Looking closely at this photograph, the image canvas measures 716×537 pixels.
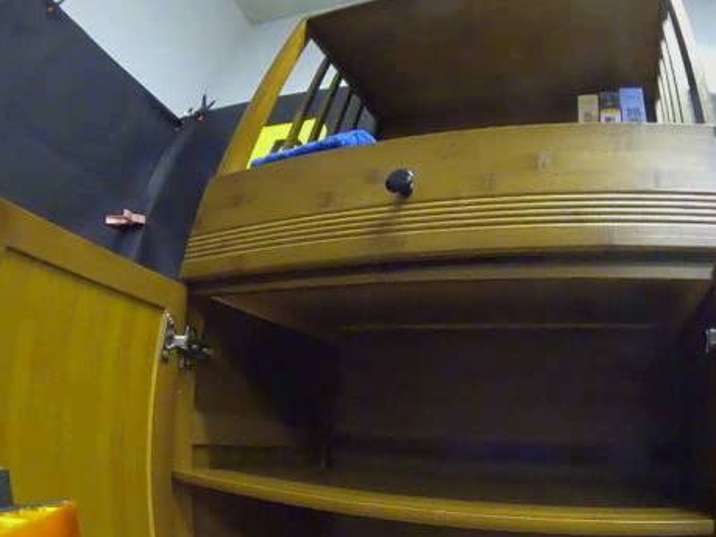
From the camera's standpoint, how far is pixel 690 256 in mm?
331

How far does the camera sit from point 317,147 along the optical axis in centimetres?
60.1

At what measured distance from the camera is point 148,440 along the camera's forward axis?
1.634ft

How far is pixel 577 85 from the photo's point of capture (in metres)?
0.820

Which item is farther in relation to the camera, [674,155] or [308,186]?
[308,186]

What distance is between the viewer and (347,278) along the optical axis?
0.484 metres

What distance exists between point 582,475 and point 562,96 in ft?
2.542

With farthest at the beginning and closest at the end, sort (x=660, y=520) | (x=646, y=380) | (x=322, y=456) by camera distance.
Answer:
(x=322, y=456)
(x=646, y=380)
(x=660, y=520)

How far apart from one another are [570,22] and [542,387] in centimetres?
67.0

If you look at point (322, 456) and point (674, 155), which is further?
point (322, 456)

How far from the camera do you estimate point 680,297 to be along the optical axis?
38.9 cm

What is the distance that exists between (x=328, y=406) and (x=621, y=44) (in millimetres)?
842

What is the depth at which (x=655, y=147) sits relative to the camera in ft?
1.242

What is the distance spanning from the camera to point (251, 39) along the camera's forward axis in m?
1.688

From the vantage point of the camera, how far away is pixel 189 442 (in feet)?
1.826

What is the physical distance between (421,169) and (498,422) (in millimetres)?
437

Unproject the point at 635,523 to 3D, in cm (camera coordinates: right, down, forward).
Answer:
(19.1, 21.0, 27.5)

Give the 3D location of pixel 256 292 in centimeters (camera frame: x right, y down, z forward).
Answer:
(-11.3, 2.5, 55.0)

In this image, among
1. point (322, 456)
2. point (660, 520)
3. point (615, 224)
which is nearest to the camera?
point (660, 520)

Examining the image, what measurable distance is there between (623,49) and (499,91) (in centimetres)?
25.8

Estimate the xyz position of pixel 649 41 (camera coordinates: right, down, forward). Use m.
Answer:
(0.418, -0.460, 0.656)

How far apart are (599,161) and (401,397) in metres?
0.517

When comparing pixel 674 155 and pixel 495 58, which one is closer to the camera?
pixel 674 155
